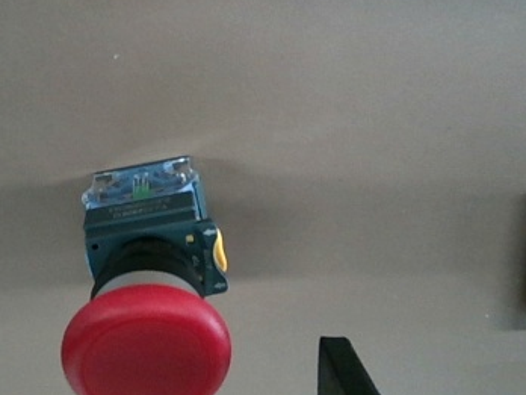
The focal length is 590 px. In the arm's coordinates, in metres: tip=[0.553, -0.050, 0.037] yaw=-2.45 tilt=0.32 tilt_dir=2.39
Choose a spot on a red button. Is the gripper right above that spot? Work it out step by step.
Red button: pixel (145, 353)
Spot straight below the gripper: (149, 353)
Offset right in the image ≈ 0.001 m
Offset up in the image ≈ 0.024 m
Image right, in the arm's axes = (cos(yaw), sin(yaw)) = (cos(-2.45), sin(-2.45)) = (-0.770, -0.638)
Image up, in the arm's axes = (-sin(yaw), cos(yaw)) = (0.638, -0.770)
Move = offset right × image right + offset up × image up = 0.001 × (-0.770, -0.638) + 0.024 × (0.638, -0.770) = (0.015, -0.019) m
New position = tip + move = (0.553, -0.050) + (0.015, -0.019) = (0.568, -0.069) m
Length of the move = √(0.015² + (-0.019)²) = 0.024 m
Lined up (within 0.02 m)? 0.024 ≥ 0.02, so no
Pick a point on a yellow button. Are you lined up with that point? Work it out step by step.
Yellow button: pixel (216, 250)
Spot straight below the gripper: (149, 353)
Offset right in the image ≈ 0.020 m
Offset up in the image ≈ 0.025 m
Image right, in the arm's axes = (cos(yaw), sin(yaw)) = (cos(-2.45), sin(-2.45)) = (-0.770, -0.638)
Image up, in the arm's axes = (-sin(yaw), cos(yaw)) = (0.638, -0.770)
Move = offset right × image right + offset up × image up = 0.020 × (-0.770, -0.638) + 0.025 × (0.638, -0.770) = (0.001, -0.032) m
New position = tip + move = (0.553, -0.050) + (0.001, -0.032) = (0.554, -0.082) m
Length of the move = √(0.001² + (-0.032)²) = 0.032 m
Lined up (within 0.02 m)? 0.032 ≥ 0.02, so no
